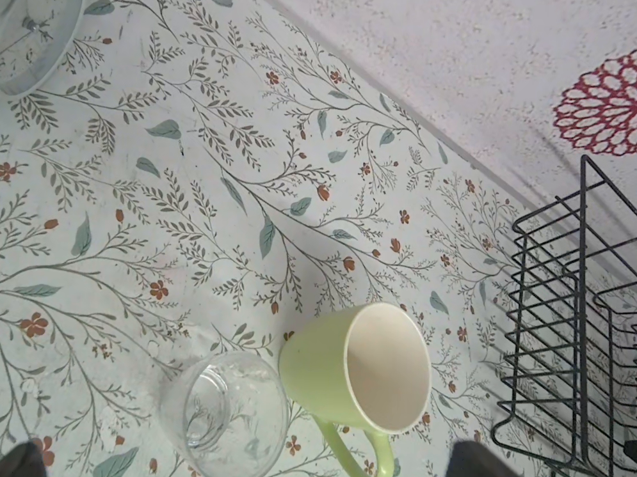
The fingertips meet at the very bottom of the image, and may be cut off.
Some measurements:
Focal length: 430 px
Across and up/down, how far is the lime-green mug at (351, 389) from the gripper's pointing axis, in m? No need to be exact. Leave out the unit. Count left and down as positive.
[-0.06, 0.12]
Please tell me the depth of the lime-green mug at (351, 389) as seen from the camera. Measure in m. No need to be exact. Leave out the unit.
0.27
